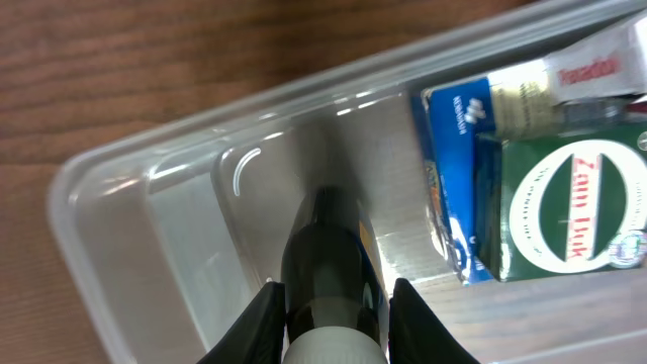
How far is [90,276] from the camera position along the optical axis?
0.690 feet

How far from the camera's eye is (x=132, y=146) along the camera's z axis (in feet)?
0.630

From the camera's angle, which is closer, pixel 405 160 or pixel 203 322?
pixel 405 160

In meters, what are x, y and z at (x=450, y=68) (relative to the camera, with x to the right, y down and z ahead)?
(0.067, -0.062, 0.176)

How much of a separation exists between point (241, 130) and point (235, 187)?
0.034 m

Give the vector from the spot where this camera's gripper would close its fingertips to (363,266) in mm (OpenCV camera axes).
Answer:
(12, -8, 5)

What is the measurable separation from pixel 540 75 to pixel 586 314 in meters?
0.157

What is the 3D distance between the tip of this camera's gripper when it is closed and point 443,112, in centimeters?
10.1

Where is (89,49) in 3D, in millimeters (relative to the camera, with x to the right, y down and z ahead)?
(-133, -75, 182)

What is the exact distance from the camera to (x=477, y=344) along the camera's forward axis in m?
0.209

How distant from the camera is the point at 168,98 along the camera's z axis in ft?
0.609

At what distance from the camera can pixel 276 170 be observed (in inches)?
7.54

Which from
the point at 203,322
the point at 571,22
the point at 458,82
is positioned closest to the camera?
the point at 458,82

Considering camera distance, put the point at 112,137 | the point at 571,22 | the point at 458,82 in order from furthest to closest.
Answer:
the point at 112,137 > the point at 571,22 > the point at 458,82

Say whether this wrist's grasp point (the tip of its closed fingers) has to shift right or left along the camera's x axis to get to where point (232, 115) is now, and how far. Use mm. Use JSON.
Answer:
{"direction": "left", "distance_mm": 52}

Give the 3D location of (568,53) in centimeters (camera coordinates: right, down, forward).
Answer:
(9.7, -5.2, 13.0)

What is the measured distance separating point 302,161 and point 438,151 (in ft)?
0.247

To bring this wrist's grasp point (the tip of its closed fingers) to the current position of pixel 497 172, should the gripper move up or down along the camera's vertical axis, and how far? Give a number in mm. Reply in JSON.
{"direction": "up", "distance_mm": 38}

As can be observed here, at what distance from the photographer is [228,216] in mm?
199

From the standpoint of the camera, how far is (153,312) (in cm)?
21.4

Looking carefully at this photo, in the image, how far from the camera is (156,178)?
19.6cm

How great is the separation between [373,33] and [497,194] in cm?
10.4

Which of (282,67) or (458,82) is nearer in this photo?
(458,82)

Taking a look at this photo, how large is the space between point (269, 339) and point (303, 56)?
0.146m

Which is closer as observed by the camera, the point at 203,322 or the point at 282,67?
the point at 282,67

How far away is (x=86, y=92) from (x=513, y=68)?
0.225m

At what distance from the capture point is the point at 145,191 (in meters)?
0.198
